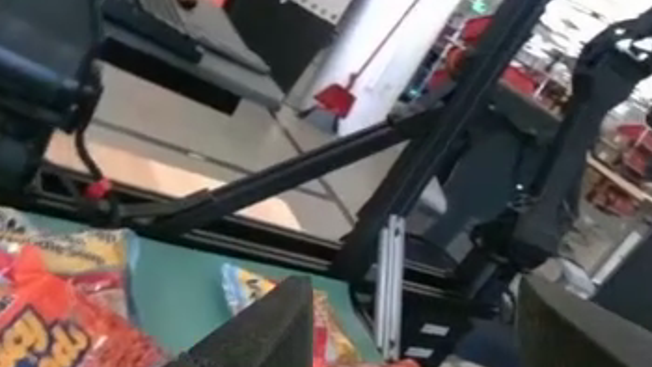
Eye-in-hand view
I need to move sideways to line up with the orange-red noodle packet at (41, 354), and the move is 17.7 cm left.
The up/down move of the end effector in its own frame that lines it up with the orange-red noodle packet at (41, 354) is 12.8 cm down.
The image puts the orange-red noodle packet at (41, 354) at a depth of 31.1 cm.
